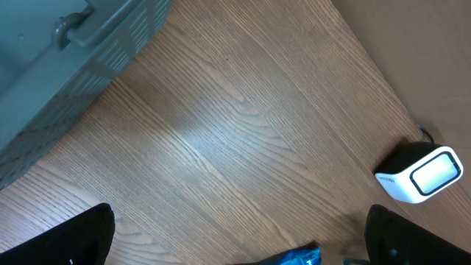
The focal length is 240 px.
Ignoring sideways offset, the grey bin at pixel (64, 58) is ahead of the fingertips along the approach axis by 0.10 metres.
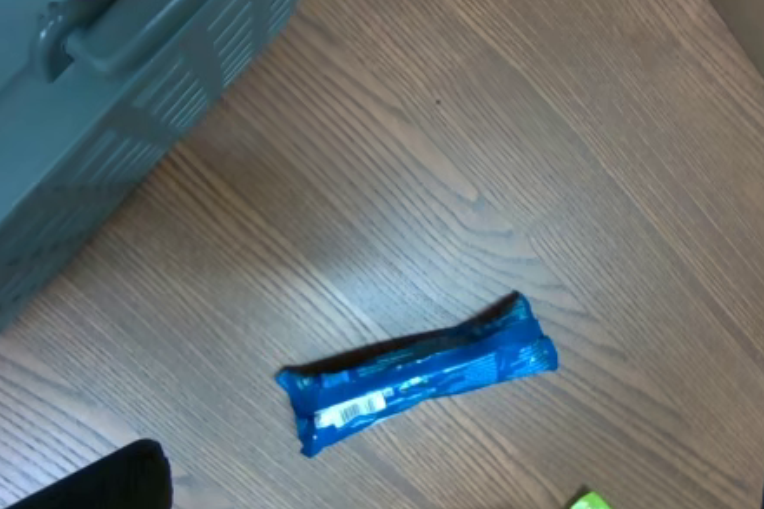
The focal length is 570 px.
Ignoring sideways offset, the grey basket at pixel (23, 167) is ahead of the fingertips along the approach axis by 0.09 metres.
